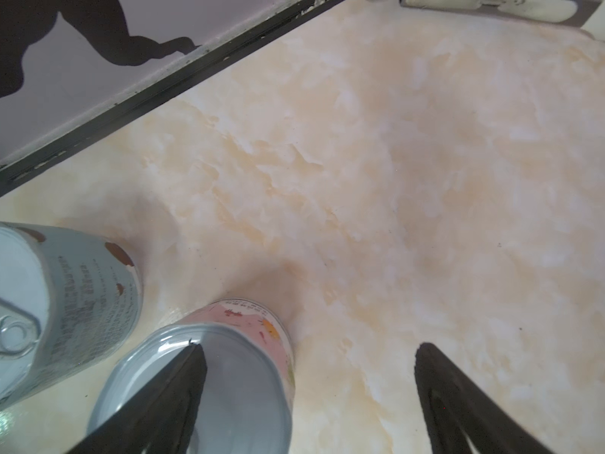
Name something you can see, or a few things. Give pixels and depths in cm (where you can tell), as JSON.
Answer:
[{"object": "grey-blue can", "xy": [70, 299], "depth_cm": 11.2}, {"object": "pink-labelled can", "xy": [243, 322]}]

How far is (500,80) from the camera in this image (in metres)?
0.18

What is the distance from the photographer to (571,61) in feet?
0.61

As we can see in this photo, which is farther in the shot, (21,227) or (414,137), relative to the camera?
(414,137)

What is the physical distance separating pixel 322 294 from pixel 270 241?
1.82 inches

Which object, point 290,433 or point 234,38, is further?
point 234,38

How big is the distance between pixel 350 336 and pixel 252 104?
16.0 cm

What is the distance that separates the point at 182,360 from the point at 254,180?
112mm

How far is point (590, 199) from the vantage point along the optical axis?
0.570 feet

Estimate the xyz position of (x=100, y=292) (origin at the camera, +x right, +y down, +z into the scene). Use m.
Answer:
(-0.099, 0.030, 0.129)

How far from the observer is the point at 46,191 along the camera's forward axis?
6.65 inches

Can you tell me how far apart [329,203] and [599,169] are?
7.77 inches

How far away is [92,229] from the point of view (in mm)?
167

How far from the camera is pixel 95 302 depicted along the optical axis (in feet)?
0.41

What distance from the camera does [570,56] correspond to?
0.19 meters

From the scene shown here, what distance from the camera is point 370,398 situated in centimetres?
15.7

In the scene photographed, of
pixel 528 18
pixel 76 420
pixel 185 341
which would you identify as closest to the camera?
pixel 185 341

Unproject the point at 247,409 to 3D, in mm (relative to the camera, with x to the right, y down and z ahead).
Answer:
(-20, 63, 97)
